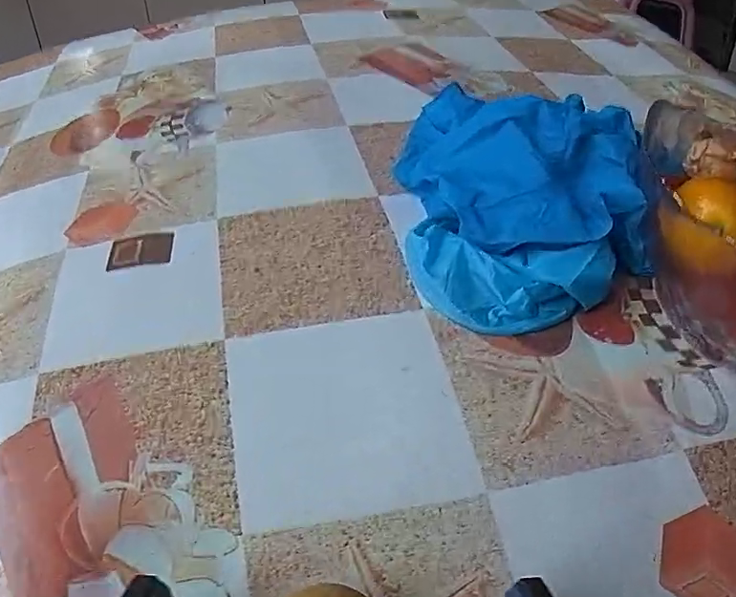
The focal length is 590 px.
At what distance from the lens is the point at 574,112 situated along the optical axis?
7.82 inches

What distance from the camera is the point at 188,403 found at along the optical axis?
162 millimetres

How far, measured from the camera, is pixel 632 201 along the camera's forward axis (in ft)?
0.593

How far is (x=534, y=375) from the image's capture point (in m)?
0.171

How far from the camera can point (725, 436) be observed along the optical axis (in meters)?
0.157

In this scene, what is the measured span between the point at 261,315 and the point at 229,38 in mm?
286

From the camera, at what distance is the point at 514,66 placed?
0.351 m

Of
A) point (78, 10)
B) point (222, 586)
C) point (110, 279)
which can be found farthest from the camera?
point (78, 10)

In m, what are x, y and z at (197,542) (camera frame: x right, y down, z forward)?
(-0.042, 0.059, 0.132)

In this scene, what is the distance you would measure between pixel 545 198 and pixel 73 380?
6.33 inches

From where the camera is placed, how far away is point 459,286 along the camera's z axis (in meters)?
0.188

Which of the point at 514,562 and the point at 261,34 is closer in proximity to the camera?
the point at 514,562

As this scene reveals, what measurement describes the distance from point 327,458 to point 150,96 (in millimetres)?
264

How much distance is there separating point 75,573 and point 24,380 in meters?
0.074

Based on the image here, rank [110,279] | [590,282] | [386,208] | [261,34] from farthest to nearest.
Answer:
[261,34] → [386,208] → [110,279] → [590,282]

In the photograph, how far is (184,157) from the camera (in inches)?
10.40

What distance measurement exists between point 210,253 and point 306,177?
0.194 ft

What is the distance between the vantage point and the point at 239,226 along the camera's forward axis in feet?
0.728

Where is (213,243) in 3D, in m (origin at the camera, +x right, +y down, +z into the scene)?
(-0.057, -0.022, 0.216)

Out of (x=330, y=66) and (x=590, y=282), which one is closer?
(x=590, y=282)

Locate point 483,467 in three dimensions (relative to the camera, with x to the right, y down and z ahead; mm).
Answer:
(31, 44, 149)

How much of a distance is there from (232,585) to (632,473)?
4.37 inches

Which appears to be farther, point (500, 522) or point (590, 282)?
point (590, 282)
